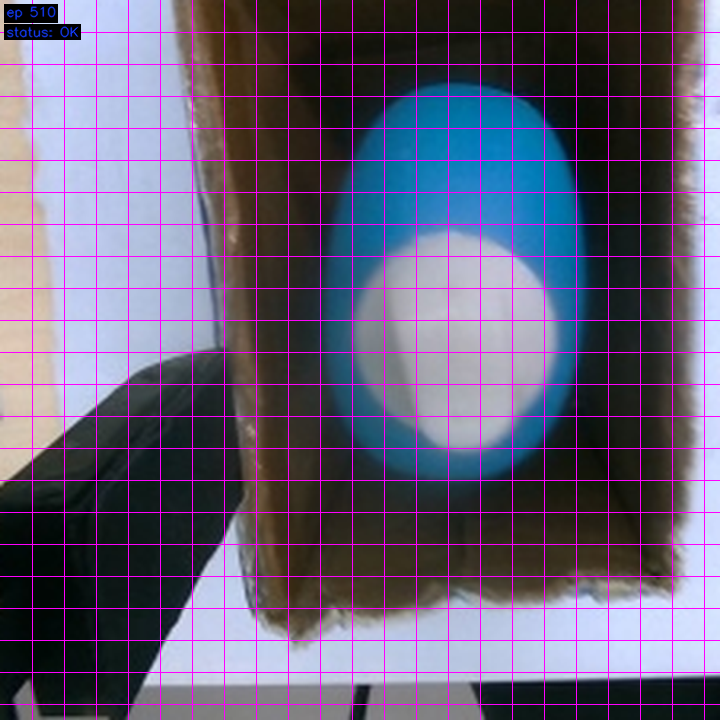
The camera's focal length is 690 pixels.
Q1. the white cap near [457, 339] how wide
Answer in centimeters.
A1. 3.3 centimetres.

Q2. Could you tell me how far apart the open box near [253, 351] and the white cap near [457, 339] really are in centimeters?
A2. 6.2 centimetres.

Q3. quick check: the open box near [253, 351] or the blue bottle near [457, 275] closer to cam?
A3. The blue bottle.

